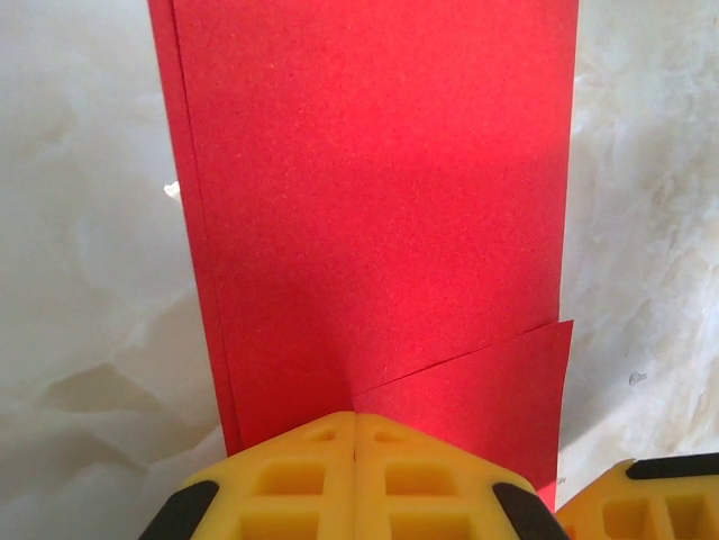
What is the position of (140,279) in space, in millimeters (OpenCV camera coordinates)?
(-32, 1, 67)

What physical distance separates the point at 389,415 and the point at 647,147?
118 millimetres

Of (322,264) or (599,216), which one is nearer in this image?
(322,264)

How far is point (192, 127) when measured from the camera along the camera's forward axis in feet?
0.22

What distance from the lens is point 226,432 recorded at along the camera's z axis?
7.9 centimetres

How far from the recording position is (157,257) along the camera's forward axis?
0.222ft

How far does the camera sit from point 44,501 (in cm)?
6.6

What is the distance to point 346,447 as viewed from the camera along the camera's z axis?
0.243 feet

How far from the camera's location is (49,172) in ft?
0.19

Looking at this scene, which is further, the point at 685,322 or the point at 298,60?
the point at 685,322

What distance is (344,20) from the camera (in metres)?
0.08

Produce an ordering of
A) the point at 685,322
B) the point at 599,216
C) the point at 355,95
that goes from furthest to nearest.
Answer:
1. the point at 685,322
2. the point at 599,216
3. the point at 355,95

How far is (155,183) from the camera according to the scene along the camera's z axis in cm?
6.5

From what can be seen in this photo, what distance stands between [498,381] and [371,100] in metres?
0.08

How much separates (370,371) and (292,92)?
0.06m

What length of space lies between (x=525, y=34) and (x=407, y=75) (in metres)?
0.04

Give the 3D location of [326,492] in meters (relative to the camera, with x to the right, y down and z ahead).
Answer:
(-0.004, 0.030, 0.061)
